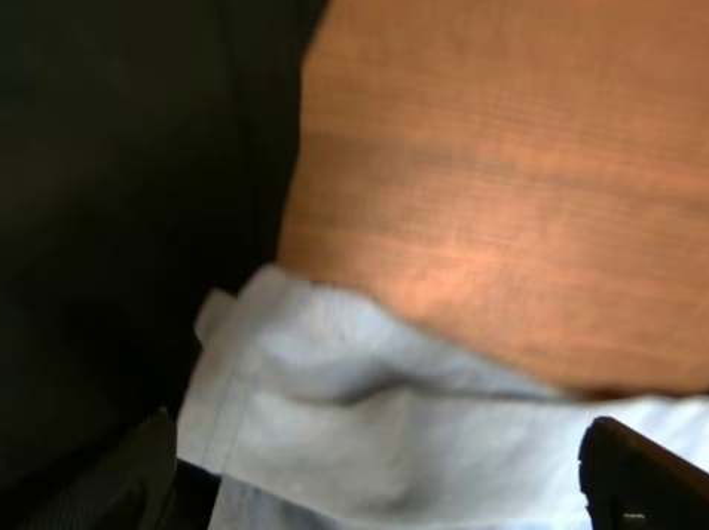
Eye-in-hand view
the large black garment @ 101,107 vertical misalignment, end effector frame (cm) = up: 5
the large black garment @ 101,107 sideways correction (cm) = left: 8
the pale blue cloth @ 361,428 along-axis distance ahead of gripper (cm) = 4
axial distance tip to the large black garment @ 101,107 (cm) = 7
